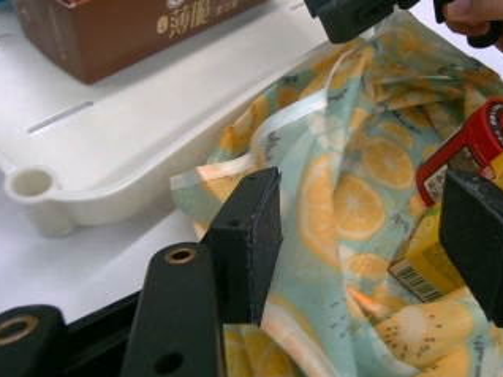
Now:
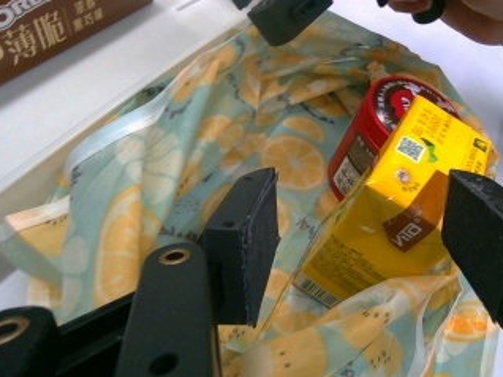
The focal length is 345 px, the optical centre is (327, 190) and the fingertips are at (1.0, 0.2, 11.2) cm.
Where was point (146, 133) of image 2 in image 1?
[326, 112]
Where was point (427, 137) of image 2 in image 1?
out of view
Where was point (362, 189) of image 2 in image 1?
out of view
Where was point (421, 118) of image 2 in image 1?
out of view
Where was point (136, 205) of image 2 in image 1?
[328, 170]
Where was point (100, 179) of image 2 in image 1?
[298, 145]
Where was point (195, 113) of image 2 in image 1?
[351, 100]
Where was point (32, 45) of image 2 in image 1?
[185, 23]
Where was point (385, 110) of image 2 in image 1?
[496, 127]
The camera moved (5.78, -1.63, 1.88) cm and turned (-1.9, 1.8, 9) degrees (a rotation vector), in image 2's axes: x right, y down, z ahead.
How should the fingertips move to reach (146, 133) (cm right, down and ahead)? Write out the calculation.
In image 1: (326, 112)
Lens distortion: small
Without the rotation = (326, 112) rotated by (1.9, -1.8, -9) degrees = (302, 102)
Parallax in x = 302 − 146 = 156 px
Pixels from centre = 302 − 327 = -25 px
Depth = (focal length × move right − pixels from centre × move ahead) ÷ parallax = (345 × 5.78 − (-25) × 1.88) ÷ 156 = (1994.1 − (-47)) ÷ 156 = 2041.1 ÷ 156 = 13.1 cm
Right of the camera = (x − centre x) × depth ÷ focal length = (146 − 327) × 13.1 ÷ 345 = -6.9 cm
Down from the camera = (y − centre y) × depth ÷ focal length = (133 − 190) × 13.1 ÷ 345 = -2.2 cm
Offset = (right, down, depth) − fingertips = (-6.9, -2.2, 13.1) − (1.0, 0.2, 11.2) = (-7.9, -2.4, 1.9) cm
Is that point where the fingertips would close? no
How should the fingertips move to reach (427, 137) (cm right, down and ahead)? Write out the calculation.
In image 1: out of view, so can't triangulate
Depth by eye ≈ 14.0 cm
Right of the camera = (x − centre x) × depth ÷ focal length = (427 − 327) × 14.0 ÷ 345 = 4.1 cm
Down from the camera = (y − centre y) × depth ÷ focal length = (137 − 190) × 14.0 ÷ 345 = -2.2 cm
Offset = (right, down, depth) − fingertips = (4.1, -2.2, 14.0) − (1.0, 0.2, 11.2) = (3.1, -2.4, 2.8) cm
Is that point where the fingertips would close? no
